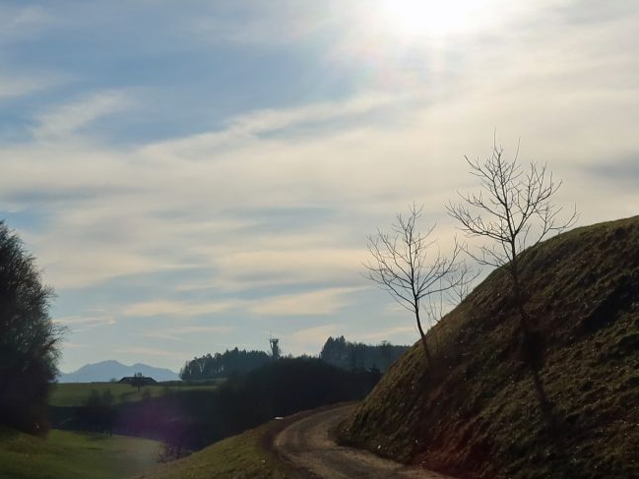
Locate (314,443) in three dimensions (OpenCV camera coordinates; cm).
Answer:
(-21, 928, 4081)

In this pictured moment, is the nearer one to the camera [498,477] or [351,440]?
[498,477]

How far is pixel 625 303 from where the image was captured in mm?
31874

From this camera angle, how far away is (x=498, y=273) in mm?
45963

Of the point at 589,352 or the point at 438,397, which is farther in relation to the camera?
the point at 438,397

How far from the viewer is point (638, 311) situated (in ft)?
100

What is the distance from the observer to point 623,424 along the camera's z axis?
2456 centimetres

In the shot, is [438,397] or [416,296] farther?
[416,296]

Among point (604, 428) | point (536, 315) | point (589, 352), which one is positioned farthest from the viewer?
point (536, 315)

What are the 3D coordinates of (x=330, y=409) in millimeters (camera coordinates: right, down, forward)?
(769, 11808, 61993)

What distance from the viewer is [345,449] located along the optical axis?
38.1m

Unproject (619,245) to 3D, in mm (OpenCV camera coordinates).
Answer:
(12338, 241, 36060)

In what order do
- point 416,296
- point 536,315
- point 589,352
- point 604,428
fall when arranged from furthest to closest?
1. point 416,296
2. point 536,315
3. point 589,352
4. point 604,428

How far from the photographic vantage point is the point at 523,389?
3118 centimetres

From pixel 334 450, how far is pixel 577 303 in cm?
1176

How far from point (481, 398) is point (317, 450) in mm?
7998

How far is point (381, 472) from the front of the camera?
99.4 feet

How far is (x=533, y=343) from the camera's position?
34334mm

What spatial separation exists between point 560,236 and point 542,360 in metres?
11.0

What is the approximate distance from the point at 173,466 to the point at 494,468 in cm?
2247

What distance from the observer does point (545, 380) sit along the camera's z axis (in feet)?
101

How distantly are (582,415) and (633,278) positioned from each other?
8.51 meters

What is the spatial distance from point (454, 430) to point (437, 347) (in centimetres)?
1044
